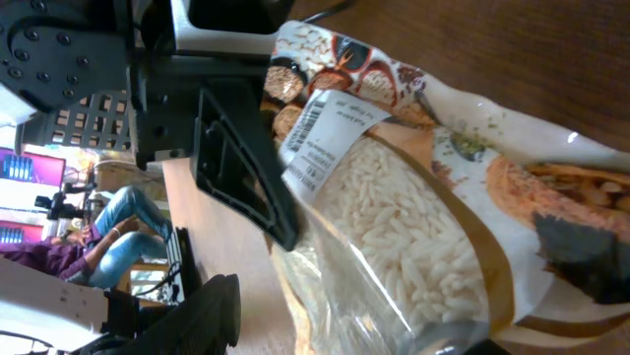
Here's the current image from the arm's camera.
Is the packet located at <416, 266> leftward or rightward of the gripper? right
